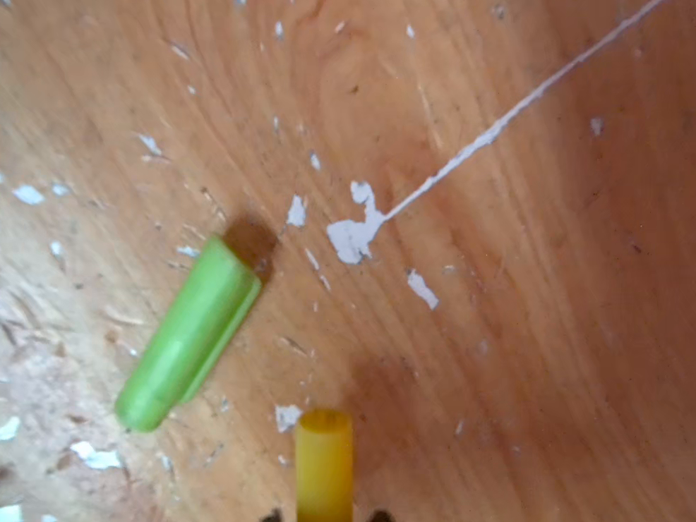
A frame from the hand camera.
Which way, rightward or leftward in the camera's view, must the green cap at [210, 307] be slid to knock into the yellow pen cap at [323, 448]? Answer in JSON.
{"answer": "rightward"}
If you listed the objects in the order a Hebrew reader scans a line, which comes first, the green cap at [210, 307] or the yellow pen cap at [323, 448]? Answer in JSON.
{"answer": "the yellow pen cap"}
